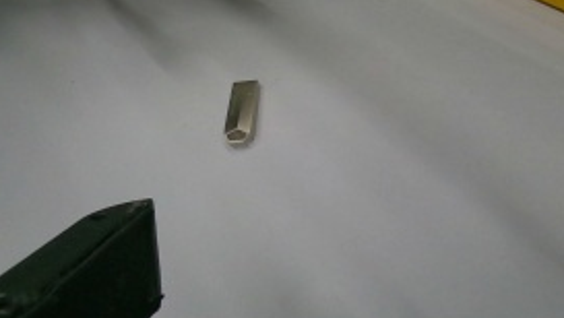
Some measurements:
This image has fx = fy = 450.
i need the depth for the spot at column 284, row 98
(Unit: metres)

around 0.211 metres

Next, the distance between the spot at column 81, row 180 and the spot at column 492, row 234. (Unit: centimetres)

around 16.9 centimetres

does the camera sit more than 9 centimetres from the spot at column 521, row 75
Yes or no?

yes

